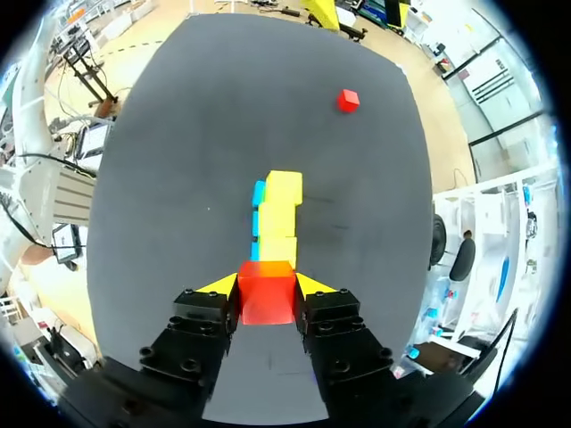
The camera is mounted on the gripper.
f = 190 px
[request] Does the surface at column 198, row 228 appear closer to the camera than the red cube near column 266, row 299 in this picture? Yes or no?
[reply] no
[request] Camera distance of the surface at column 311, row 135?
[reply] It's 0.279 meters away.
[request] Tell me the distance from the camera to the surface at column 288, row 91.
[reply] Roughly 0.283 meters.
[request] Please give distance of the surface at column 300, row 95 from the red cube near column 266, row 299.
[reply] Around 0.316 meters, point to point.
